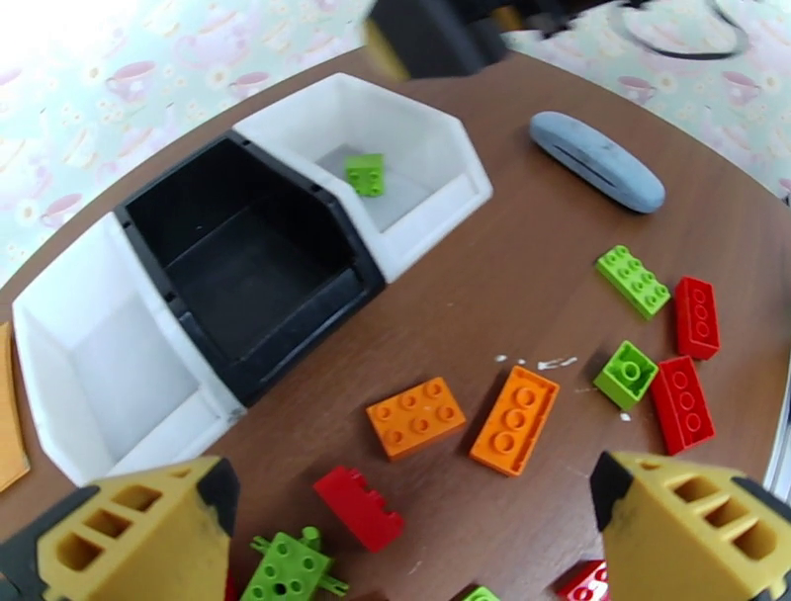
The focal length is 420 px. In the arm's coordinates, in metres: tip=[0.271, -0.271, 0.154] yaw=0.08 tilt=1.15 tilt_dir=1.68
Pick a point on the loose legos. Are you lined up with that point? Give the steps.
Loose legos: at (414, 417)
Where the gripper would land, going straight down: (422, 533)
Error right in the picture ≈ -0.004 m
Error up in the picture ≈ 0.067 m
Picture right, in the arm's axes = (cos(yaw), sin(yaw)) = (cos(0.08), sin(0.08)) = (0.997, 0.080)
Picture up, in the arm's axes = (-sin(yaw), cos(yaw)) = (-0.080, 0.997)
Move = error right · picture right + error up · picture up = -0.004 · (0.997, 0.080) + 0.067 · (-0.080, 0.997) = (-0.009, 0.066) m
Target = tip + move = (0.271, -0.271) + (-0.009, 0.066) = (0.262, -0.205) m
Distance to move = √((-0.009)² + 0.066²) = 0.067 m
Lined up (within 0.02 m)? 0.067 ≥ 0.02, so no
